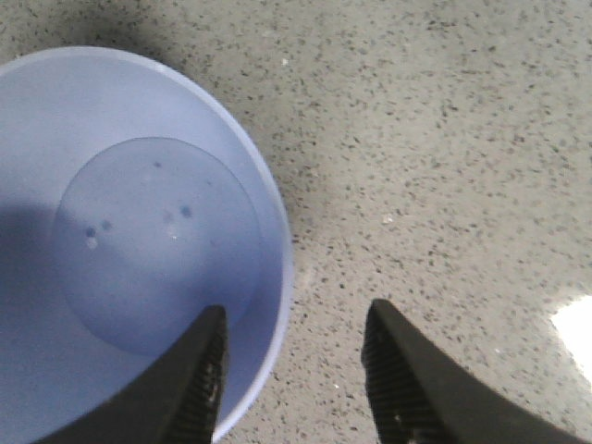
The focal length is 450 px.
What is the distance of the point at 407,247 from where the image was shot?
0.693 ft

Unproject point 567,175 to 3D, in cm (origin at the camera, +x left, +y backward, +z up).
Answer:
(-11.8, -20.0, 1.6)

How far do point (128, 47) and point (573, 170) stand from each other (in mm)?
218

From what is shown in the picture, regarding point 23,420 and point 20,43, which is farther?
point 20,43

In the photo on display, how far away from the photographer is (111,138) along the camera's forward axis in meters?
0.21

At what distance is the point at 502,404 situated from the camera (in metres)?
0.07

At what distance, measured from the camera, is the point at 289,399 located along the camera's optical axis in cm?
22.1

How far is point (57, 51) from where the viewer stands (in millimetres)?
162

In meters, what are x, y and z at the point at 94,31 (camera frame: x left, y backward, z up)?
(0.104, -0.231, 0.091)

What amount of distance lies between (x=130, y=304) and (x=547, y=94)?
213 millimetres

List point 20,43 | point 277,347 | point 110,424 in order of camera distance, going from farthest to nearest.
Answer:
point 20,43, point 277,347, point 110,424

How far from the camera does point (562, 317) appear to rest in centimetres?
20.1

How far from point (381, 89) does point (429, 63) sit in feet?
0.08

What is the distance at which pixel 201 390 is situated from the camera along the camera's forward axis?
86 millimetres

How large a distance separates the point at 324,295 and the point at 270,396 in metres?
0.06

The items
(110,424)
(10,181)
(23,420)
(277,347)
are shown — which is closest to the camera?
(110,424)

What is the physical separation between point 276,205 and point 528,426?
9.8cm

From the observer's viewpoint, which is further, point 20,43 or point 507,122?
point 20,43

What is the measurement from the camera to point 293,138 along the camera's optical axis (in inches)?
8.61

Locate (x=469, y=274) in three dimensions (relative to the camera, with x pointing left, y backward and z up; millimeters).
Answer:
(-77, -207, -28)

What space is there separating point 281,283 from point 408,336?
2.42 inches

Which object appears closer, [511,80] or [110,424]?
[110,424]

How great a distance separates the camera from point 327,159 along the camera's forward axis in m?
0.22
